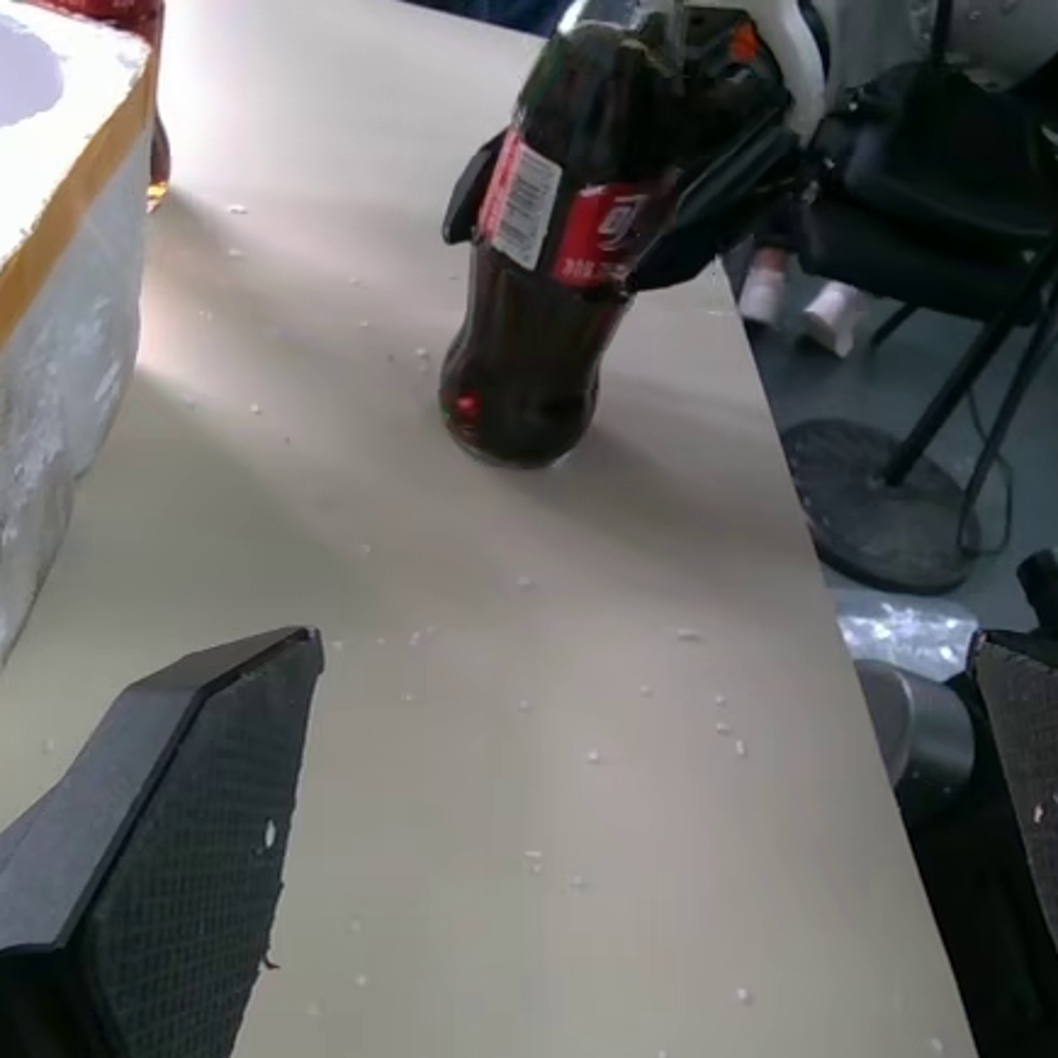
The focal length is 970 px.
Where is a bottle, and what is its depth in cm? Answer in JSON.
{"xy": [577, 195], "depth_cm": 25.9}
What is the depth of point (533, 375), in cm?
30.7
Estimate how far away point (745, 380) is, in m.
0.40
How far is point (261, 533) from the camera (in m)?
0.27
